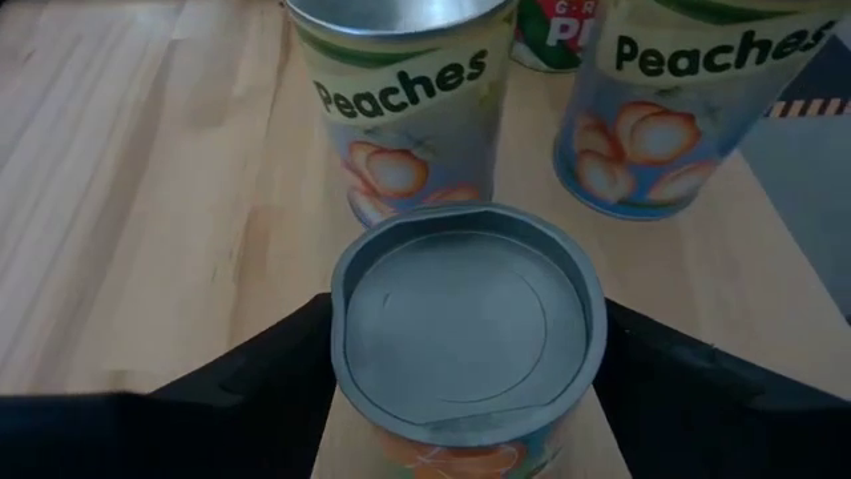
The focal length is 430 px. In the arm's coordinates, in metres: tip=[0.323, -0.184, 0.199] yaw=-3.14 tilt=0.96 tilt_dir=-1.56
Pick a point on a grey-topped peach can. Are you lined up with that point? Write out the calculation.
Grey-topped peach can: pixel (466, 334)
Where the gripper would land if lowered straight down: (468, 319)
Offset right in the picture ≈ -0.002 m
Offset up in the picture ≈ -0.008 m
Picture right, in the arm's axes = (cos(yaw), sin(yaw)) = (cos(-3.14), sin(-3.14)) = (-1.000, -0.002)
Picture up, in the arm's axes = (-sin(yaw), cos(yaw)) = (0.002, -1.000)
Move = offset right · picture right + offset up · picture up = -0.002 · (-1.000, -0.002) + (-0.008) · (0.002, -1.000) = (0.002, 0.008) m
New position = tip + move = (0.323, -0.184) + (0.002, 0.008) = (0.325, -0.176) m
Length of the move = √(0.002² + 0.008²) = 0.008 m
Lined up (within 0.02 m)? 0.008 < 0.02, so yes
